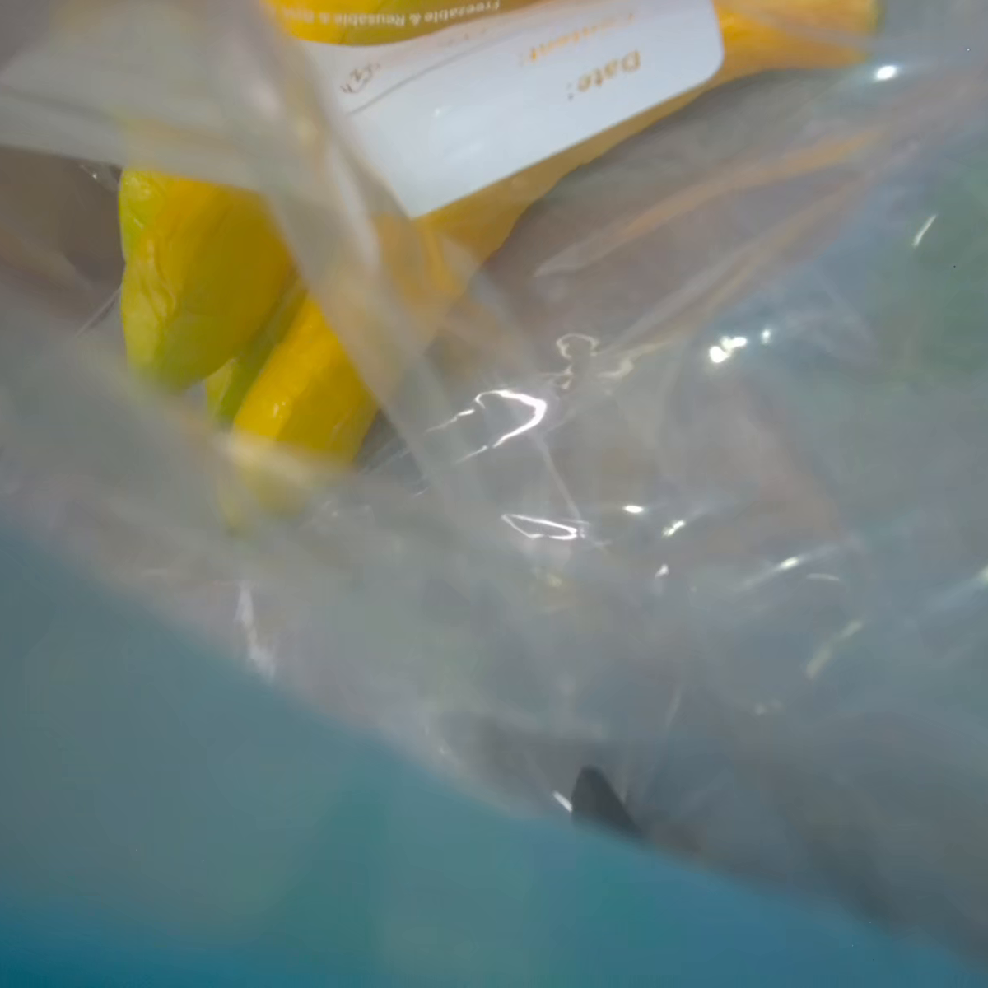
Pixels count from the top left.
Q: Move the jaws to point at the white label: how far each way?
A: Slide 0.005 m left and 0.102 m up.
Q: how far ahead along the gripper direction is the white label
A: 0.074 m ahead.
